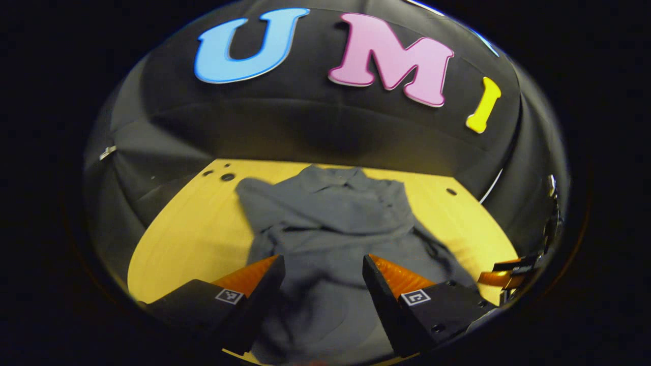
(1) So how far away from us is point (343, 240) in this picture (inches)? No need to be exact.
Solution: 11
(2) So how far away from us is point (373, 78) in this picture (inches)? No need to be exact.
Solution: 12
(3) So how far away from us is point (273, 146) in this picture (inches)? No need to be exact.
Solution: 20
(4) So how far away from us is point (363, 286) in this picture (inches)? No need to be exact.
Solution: 8
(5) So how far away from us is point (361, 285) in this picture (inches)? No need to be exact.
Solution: 8
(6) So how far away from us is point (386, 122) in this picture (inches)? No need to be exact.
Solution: 16
